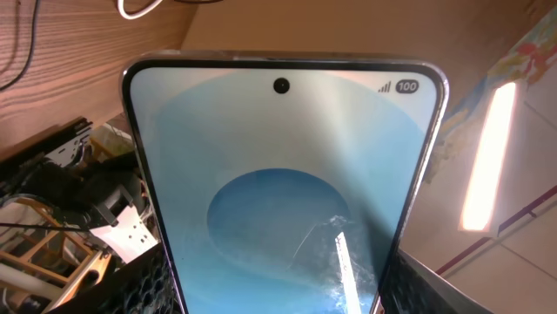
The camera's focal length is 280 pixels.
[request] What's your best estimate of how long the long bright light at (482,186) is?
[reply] 42.3 inches
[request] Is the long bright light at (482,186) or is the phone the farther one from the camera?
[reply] The long bright light
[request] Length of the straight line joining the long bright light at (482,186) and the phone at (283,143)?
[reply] 94.8 inches
